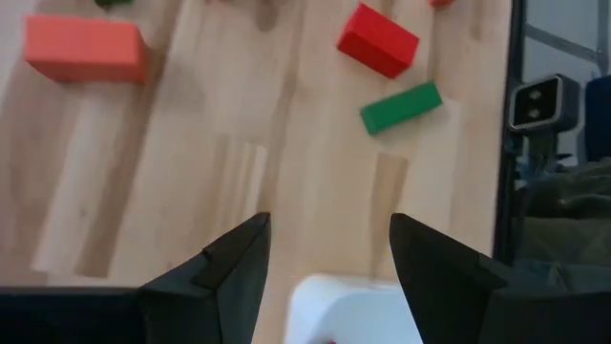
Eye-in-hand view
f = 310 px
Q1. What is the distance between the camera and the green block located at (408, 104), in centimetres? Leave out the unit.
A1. 26.5

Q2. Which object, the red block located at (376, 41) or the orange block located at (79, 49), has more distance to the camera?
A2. red block

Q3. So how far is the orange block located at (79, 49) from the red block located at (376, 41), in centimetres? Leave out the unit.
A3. 20.6

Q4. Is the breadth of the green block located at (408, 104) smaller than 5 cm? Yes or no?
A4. Yes.

